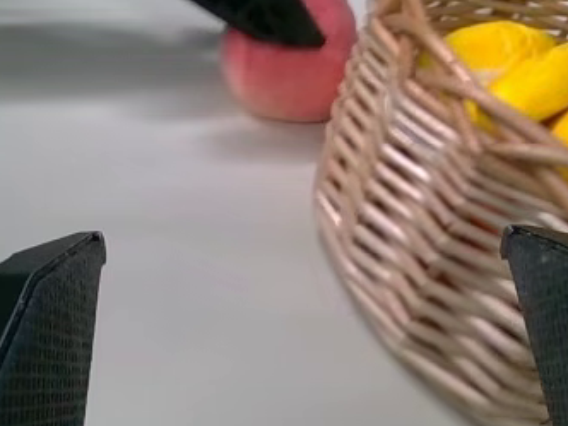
Q: In this image, which is closer: point <378, 28> or point <180, 96>?
A: point <378, 28>
Q: Guess how far point <531, 112> is from the lens. [centimetres] Digits only.
A: 23.1
Q: Need to know if point <433, 385> is further from the camera than point <231, 65>. True or false?
A: false
Q: What's the 3D distance point <372, 397> to point <300, 334>, in centimetres? Digits only.
A: 3.2
Q: What is the depth value of point <300, 334>, in centimetres? Digits only.
A: 23.3
Q: what depth is point <372, 397> at
[centimetres] Digits only.
A: 22.0
